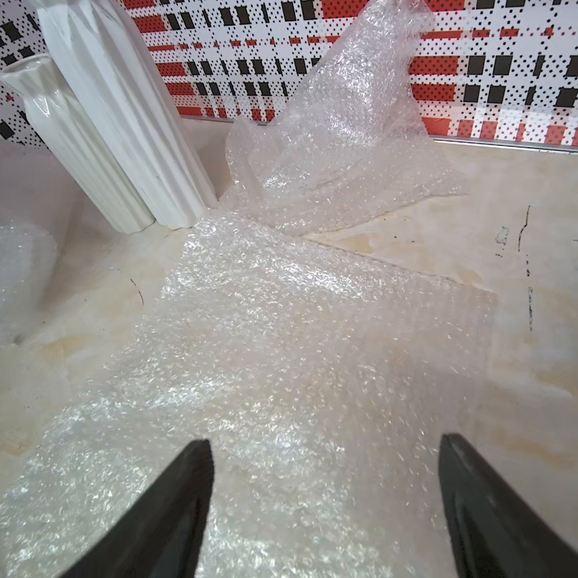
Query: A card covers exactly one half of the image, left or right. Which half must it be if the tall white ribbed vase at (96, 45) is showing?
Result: Right
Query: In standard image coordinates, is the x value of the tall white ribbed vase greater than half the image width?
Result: No
